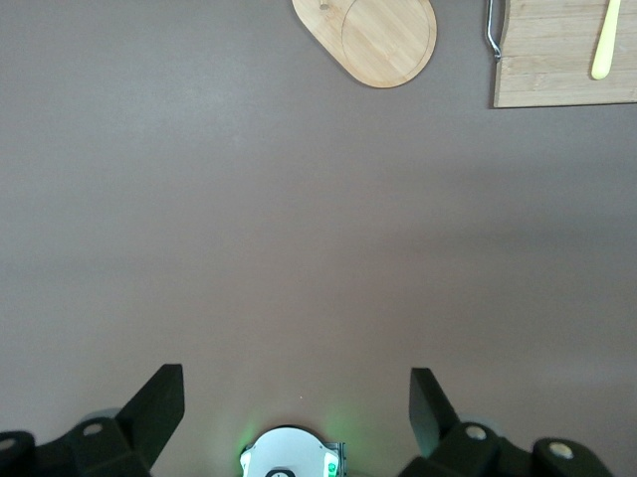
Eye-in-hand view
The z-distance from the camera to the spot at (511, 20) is 50.7 centimetres.
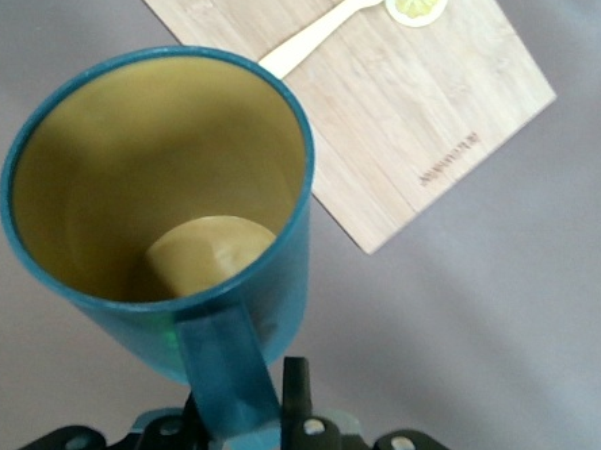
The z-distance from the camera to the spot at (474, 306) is 57.7 centimetres.
